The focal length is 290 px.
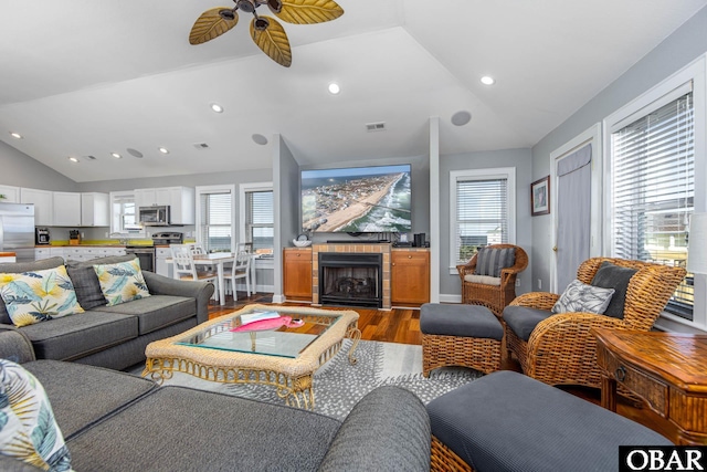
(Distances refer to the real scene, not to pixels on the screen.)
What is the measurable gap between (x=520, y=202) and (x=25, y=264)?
5.46m

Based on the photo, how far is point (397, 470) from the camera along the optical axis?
0.60 metres

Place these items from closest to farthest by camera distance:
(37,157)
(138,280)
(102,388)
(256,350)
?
(102,388) → (256,350) → (138,280) → (37,157)

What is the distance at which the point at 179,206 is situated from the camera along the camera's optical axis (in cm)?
572

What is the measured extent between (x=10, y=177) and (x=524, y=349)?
9024mm

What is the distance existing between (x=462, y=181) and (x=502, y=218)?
0.82 metres

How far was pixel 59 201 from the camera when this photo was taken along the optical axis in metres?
6.28

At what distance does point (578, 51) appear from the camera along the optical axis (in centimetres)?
233

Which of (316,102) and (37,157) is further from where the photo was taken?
(37,157)

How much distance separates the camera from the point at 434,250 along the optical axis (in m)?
3.94

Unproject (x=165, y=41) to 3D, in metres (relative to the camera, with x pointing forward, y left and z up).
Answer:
(3.12, 2.00, 2.07)

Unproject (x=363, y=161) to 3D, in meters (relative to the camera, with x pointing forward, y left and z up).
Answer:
(5.04, -0.18, 1.27)

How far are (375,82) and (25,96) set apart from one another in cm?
524

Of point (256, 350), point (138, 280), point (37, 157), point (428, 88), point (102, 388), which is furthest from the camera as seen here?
point (37, 157)

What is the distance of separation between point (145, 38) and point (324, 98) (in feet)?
6.47

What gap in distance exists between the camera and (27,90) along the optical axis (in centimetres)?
419

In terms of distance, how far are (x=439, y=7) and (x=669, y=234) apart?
7.89 ft

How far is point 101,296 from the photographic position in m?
2.55

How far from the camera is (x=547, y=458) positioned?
0.83 metres

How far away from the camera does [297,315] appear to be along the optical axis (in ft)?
8.25

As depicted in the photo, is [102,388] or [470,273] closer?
[102,388]

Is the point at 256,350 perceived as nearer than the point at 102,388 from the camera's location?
No

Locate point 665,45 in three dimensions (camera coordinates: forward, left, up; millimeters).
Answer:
(1940, -2060, 1254)
